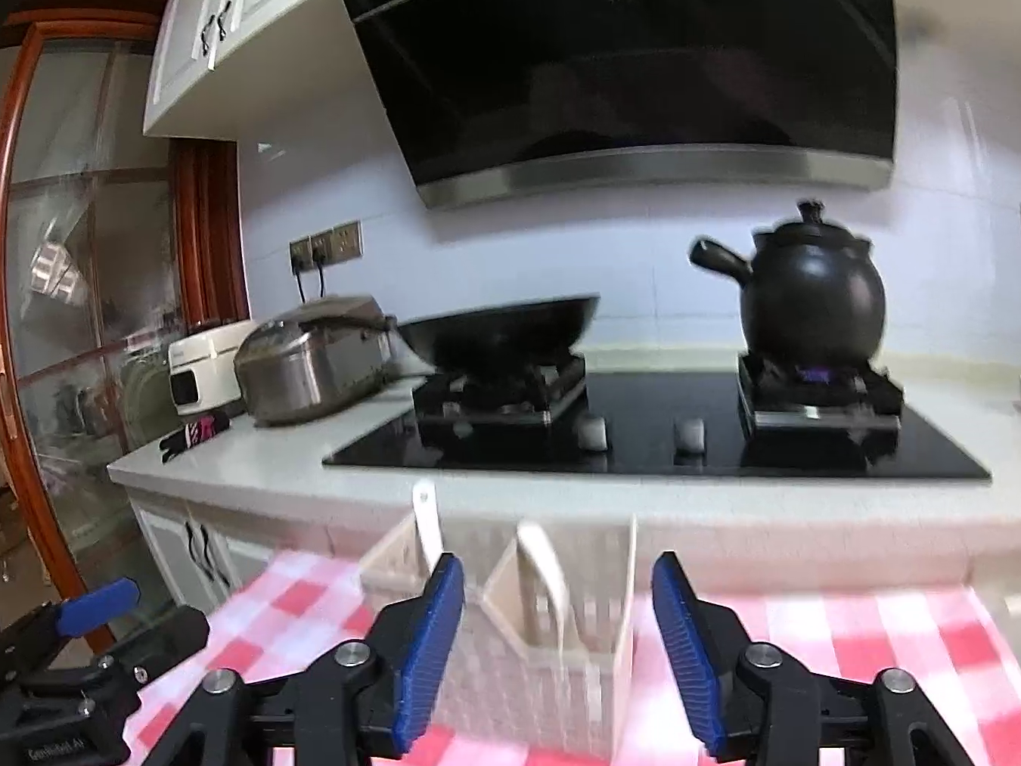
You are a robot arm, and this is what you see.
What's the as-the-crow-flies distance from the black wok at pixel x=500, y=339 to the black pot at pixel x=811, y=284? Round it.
39 centimeters

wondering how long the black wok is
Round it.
24 centimeters

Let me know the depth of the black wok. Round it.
58 centimeters

